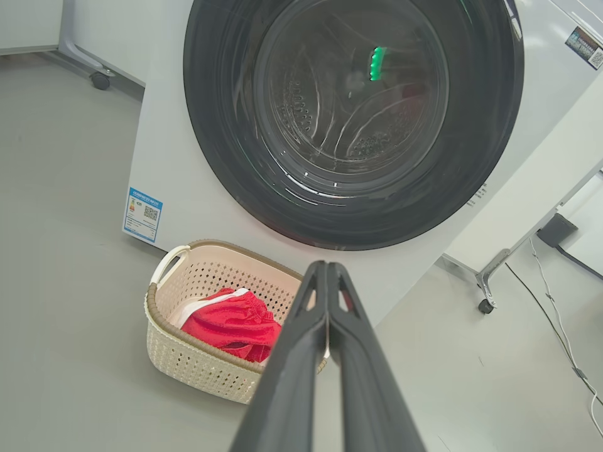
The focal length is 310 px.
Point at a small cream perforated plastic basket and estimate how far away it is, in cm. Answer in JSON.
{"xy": [215, 265], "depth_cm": 55.5}
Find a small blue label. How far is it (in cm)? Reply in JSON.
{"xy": [143, 208], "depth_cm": 56.5}
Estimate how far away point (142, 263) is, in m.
0.55
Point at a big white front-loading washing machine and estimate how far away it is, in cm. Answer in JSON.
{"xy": [347, 117], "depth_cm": 47.5}
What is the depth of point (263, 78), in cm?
44.1
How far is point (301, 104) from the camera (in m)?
0.47
